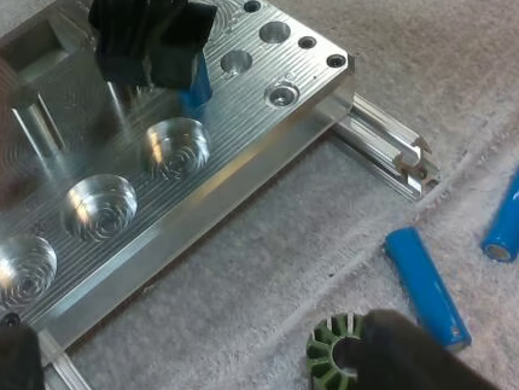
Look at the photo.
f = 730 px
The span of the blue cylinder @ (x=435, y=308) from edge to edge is 0.7 in.
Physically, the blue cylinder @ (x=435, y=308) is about 2.6 in in length.
